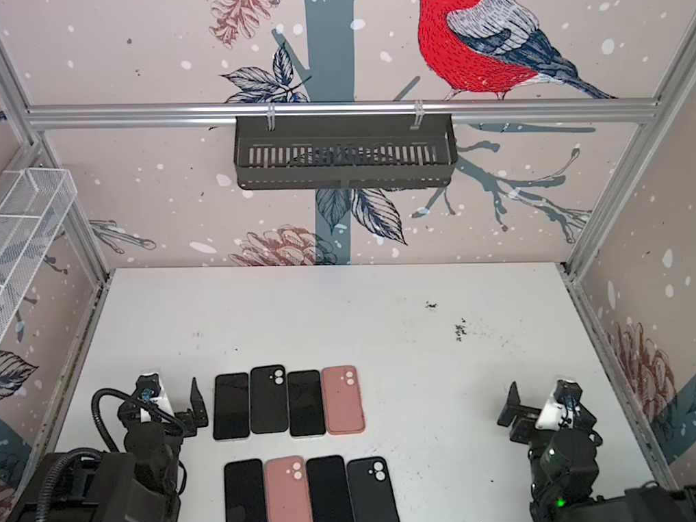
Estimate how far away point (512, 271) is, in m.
1.250
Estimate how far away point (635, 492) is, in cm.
49.7
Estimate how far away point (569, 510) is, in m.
0.659
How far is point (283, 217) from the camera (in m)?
1.191
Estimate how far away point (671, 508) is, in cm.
48.3
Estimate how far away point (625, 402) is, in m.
1.047
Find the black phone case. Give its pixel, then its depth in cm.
(374, 506), 86.3 cm
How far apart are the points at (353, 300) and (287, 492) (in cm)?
48.7
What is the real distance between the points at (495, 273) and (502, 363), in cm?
27.2
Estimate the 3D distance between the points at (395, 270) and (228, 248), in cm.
42.8
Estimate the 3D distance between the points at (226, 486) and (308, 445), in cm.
16.9
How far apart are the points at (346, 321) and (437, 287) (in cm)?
25.0
